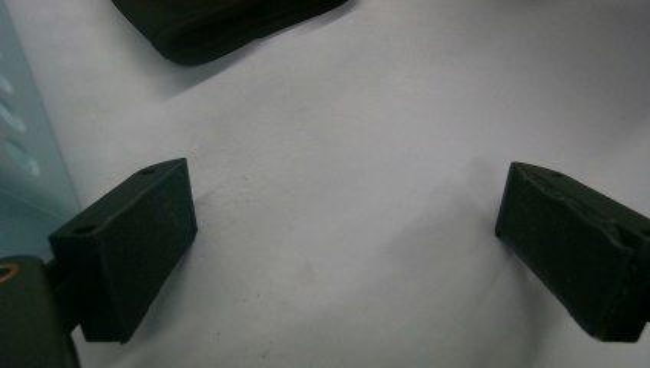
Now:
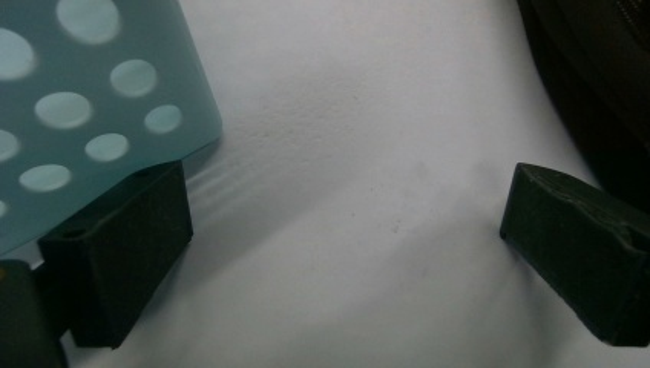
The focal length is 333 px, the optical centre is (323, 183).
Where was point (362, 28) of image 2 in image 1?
[269, 90]
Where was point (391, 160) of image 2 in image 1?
[274, 262]
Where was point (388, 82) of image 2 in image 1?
[287, 159]
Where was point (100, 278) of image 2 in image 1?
on the gripper
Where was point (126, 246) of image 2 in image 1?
on the gripper
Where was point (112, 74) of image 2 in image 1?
out of view
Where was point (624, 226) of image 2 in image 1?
on the gripper
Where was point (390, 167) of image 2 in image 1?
[271, 272]
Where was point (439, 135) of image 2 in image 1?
[334, 230]
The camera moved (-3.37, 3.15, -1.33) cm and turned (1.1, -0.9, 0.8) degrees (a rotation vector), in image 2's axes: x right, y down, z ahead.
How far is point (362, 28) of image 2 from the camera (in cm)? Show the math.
In image 1: (269, 90)
Lens distortion: small
Without the rotation = (269, 90) rotated by (-1.1, 0.9, -0.8) degrees = (273, 98)
Disparity in x = 273 − 362 = -89 px
Pixels from centre = 273 − 323 = -50 px
Depth = (focal length × move right − pixels from centre × move ahead) ÷ disparity = (333 × (-3.37) − (-50) × (-1.33)) ÷ (-89) = (-1122.21 − 66.5) ÷ (-89) = -1188.71 ÷ (-89) = 13.4 cm
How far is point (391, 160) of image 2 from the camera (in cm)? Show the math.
In image 1: (274, 262)
Lens distortion: small
Without the rotation = (274, 262) rotated by (-1.1, 0.9, -0.8) degrees = (280, 269)
Disparity in x = 280 − 391 = -111 px
Pixels from centre = 280 − 323 = -43 px
Depth = (focal length × move right − pixels from centre × move ahead) ÷ disparity = (333 × (-3.37) − (-43) × (-1.33)) ÷ (-111) = (-1122.21 − 57.19) ÷ (-111) = -1179.4 ÷ (-111) = 10.6 cm
